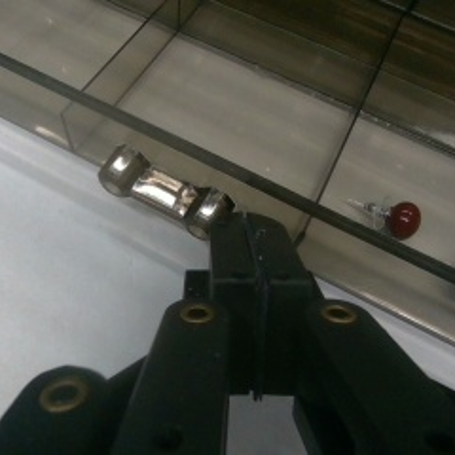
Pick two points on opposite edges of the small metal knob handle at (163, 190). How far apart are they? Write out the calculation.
Real size ≈ 2.8 cm
Edge pixels: (107, 163), (216, 217)
Size in the image = sqrt((216 - 107)^2 + (217 - 163)^2) = 122 px
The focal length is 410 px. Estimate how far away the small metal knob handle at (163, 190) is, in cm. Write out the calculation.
Depth = focal length * real size / size in the image = 410 * 2.8 / 122 = 9.4 cm
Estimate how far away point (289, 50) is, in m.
0.157
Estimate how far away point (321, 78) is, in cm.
15.1
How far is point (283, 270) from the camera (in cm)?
7.1
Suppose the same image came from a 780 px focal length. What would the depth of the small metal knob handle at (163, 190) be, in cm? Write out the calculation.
Depth = focal length * real size / size in the image = 780 * 2.8 / 122 = 17.9 cm
